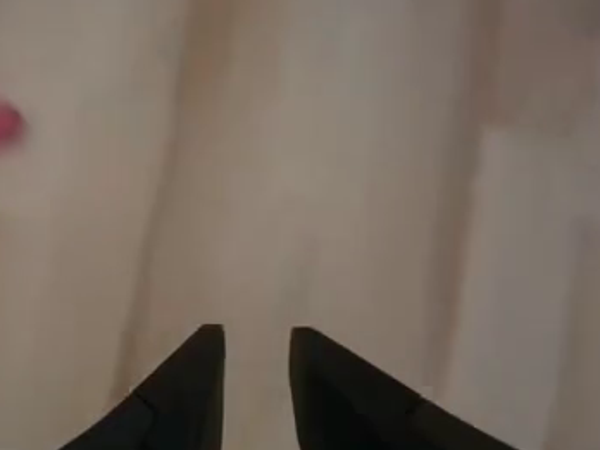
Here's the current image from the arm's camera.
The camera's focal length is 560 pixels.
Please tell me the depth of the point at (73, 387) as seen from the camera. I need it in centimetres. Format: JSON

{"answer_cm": 22.9}

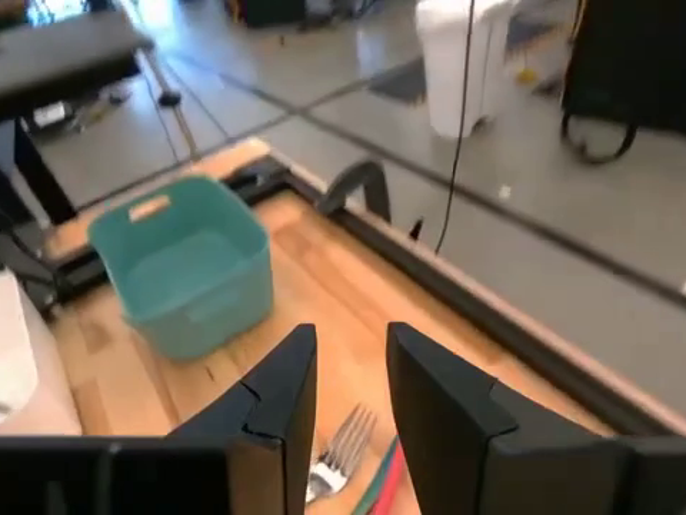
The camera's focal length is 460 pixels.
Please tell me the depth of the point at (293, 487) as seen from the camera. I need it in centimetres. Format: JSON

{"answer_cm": 6.9}

